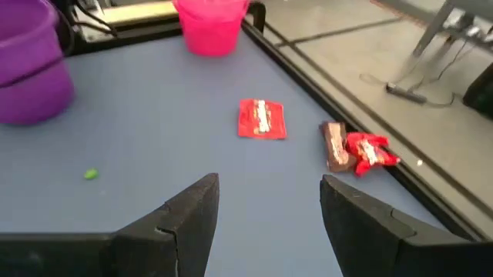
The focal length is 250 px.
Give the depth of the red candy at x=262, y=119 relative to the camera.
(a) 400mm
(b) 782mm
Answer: a
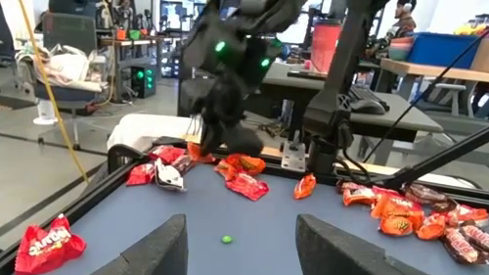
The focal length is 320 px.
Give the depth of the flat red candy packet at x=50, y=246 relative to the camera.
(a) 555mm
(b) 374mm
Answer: b
